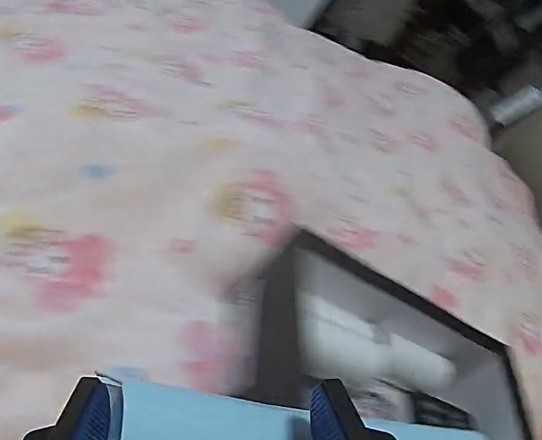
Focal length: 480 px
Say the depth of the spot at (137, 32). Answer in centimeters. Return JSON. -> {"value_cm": 64}
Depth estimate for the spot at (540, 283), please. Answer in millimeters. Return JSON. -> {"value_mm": 755}
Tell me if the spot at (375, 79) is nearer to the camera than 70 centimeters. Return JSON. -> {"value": false}
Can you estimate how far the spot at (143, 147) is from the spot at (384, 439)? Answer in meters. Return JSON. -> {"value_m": 0.38}
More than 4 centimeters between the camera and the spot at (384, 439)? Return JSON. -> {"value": true}
